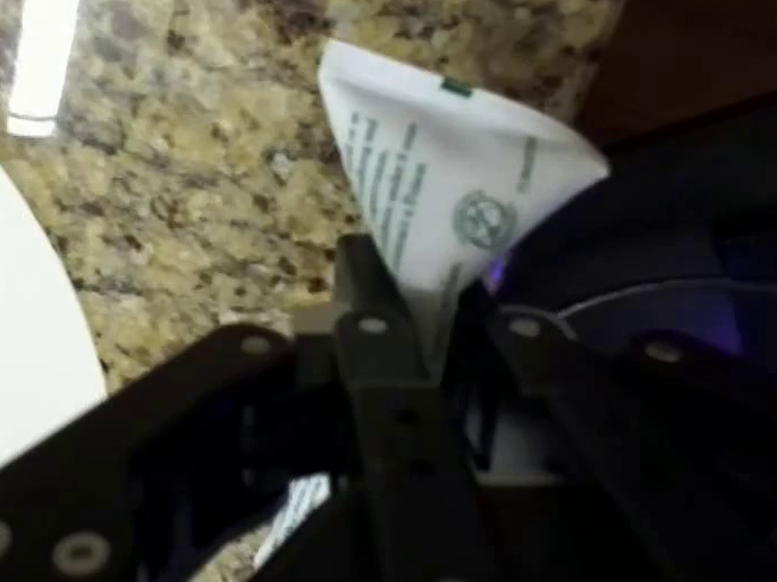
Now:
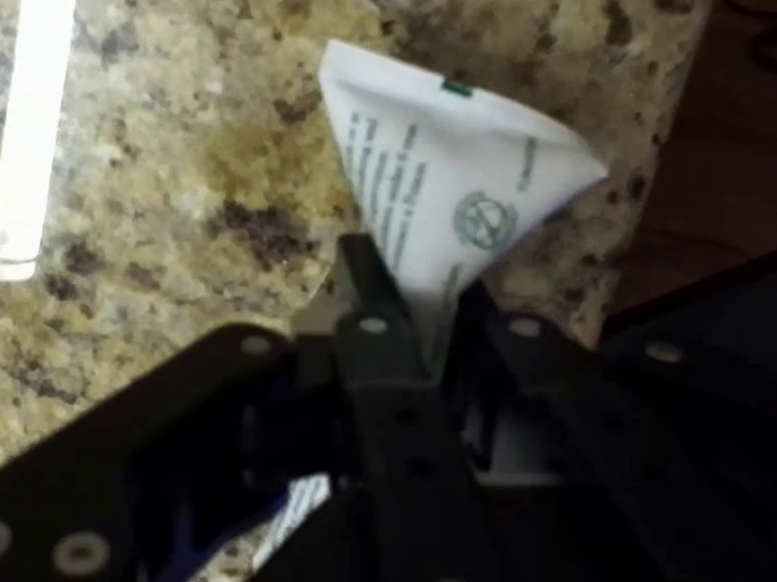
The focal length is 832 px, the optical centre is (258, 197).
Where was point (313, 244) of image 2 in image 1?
[329, 21]
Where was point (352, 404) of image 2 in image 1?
on the gripper
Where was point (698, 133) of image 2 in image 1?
[709, 19]
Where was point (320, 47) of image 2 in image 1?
out of view
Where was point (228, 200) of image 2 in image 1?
out of view
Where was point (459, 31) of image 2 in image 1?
out of view
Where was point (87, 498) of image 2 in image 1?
on the gripper
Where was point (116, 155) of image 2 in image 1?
out of view
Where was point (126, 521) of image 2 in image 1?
on the gripper
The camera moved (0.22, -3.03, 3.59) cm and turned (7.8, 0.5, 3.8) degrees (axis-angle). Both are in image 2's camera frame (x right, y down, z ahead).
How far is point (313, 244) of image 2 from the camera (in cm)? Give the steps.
Match in image 1: (329, 21)
Lens distortion: small
Corrected for the turn = (329, 21) rotated by (-7.8, -0.5, -3.8) degrees = (313, 133)
Parallax in y = 133 − 244 = -111 px
Pixels from centre = 133 − 197 = -64 px
Depth = (focal length × move down − pixels from centre × move ahead) ÷ parallax = (832 × (-3.03) − (-64) × 3.59) ÷ (-111) = (-2520.96 − (-229.76)) ÷ (-111) = -2291.2 ÷ (-111) = 20.6 cm
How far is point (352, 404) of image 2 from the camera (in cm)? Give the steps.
Match in image 1: it moves with the camera, so can't triangulate
Estimated depth ≈ 10.0 cm
